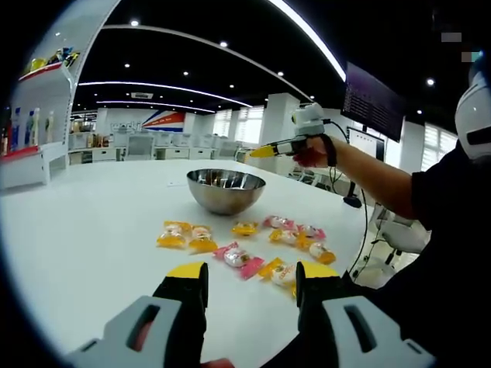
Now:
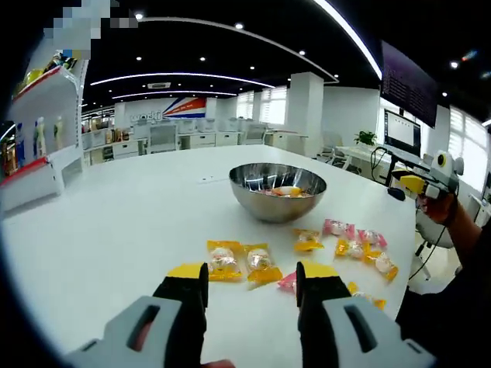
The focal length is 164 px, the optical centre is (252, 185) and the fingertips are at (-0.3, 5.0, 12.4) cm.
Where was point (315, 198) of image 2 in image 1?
[254, 192]
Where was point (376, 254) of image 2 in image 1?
[311, 242]
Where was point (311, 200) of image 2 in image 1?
[250, 193]
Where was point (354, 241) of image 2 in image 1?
[288, 231]
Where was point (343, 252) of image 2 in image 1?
[276, 238]
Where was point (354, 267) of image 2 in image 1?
[287, 250]
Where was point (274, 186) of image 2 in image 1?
[225, 186]
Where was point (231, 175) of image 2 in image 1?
[189, 175]
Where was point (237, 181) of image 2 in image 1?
[193, 179]
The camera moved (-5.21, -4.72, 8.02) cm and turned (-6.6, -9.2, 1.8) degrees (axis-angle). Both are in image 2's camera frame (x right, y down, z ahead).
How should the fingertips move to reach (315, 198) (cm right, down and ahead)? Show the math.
Same point in image 1: (254, 192)
Lens distortion: too large to triangulate
Depth ~ 25.6 cm
Right of the camera ~ 10.3 cm
Down from the camera ~ 2.2 cm
Offset = (right, down, depth) - fingertips = (10.3, 2.2, 25.6) - (-0.3, 5.0, 12.4) = (10.6, -2.8, 13.2) cm
Between the fingers? no
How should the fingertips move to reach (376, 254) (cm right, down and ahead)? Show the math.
Same point in image 1: (311, 242)
Lens distortion: too large to triangulate
Depth ~ 21.2 cm
Right of the camera ~ 22.3 cm
Down from the camera ~ 12.4 cm
Offset = (right, down, depth) - fingertips = (22.3, 12.4, 21.2) - (-0.3, 5.0, 12.4) = (22.6, 7.4, 8.8) cm
Between the fingers? no
